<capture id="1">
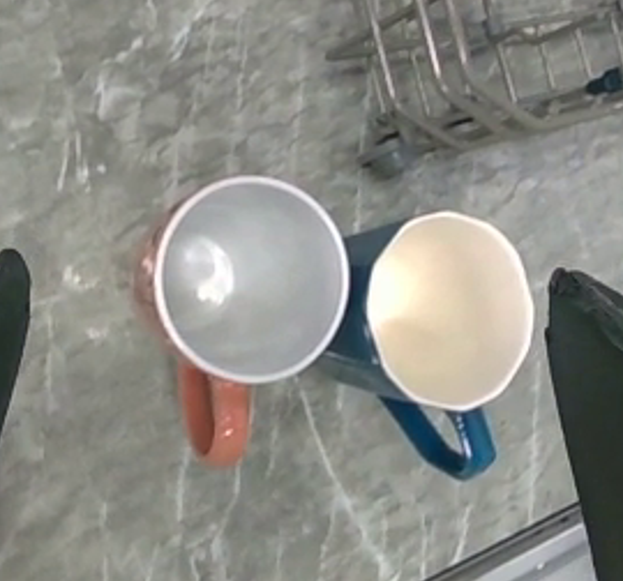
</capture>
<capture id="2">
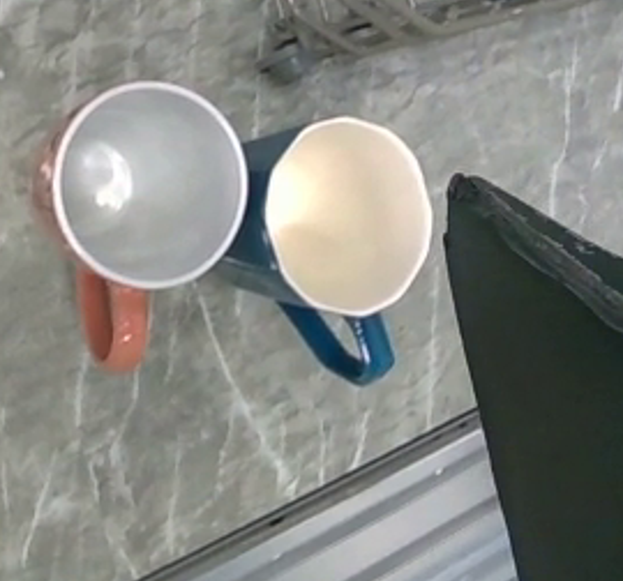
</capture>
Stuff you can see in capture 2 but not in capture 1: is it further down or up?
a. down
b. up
a
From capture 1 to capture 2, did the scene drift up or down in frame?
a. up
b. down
a
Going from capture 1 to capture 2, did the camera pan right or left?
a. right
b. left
a
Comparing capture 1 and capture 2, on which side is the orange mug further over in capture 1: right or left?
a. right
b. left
a
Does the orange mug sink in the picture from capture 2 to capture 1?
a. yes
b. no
a
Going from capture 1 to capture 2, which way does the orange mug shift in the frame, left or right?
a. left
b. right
a
